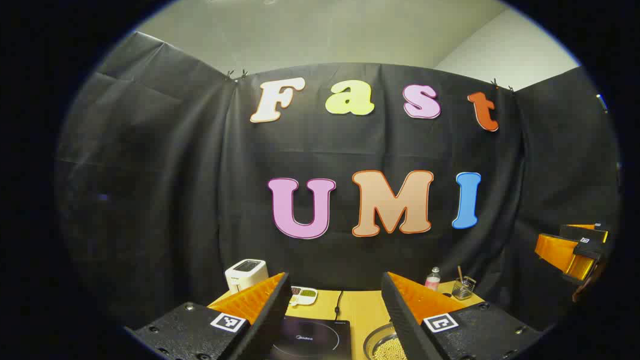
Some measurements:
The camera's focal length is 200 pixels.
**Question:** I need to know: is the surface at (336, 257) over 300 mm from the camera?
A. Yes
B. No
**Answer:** A

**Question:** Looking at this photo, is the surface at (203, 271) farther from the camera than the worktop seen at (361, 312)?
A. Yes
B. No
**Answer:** A

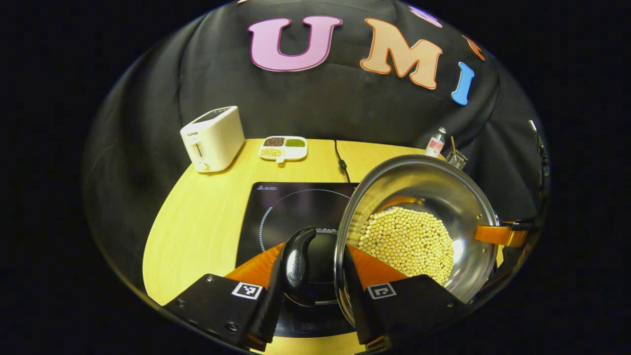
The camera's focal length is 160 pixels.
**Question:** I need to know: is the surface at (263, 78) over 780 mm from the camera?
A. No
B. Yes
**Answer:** A

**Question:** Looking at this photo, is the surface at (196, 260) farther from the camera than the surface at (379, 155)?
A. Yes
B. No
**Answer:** B

